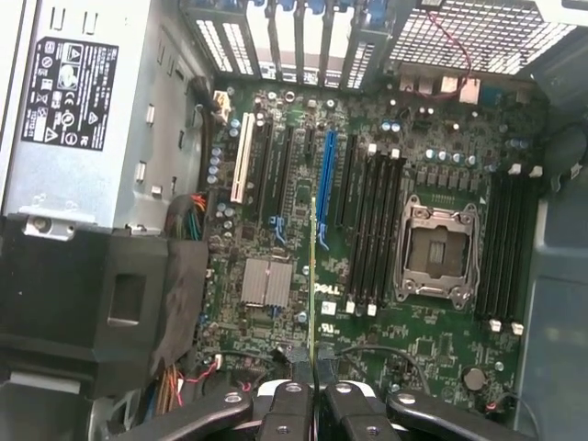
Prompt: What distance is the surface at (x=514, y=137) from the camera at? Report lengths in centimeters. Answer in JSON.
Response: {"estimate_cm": 35.1}

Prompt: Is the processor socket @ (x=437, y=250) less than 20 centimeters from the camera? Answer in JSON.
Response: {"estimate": false}

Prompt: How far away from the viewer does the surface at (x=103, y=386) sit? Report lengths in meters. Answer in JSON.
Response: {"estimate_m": 0.216}

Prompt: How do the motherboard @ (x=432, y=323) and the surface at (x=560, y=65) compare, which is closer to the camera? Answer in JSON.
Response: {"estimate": "surface at (x=560, y=65)"}

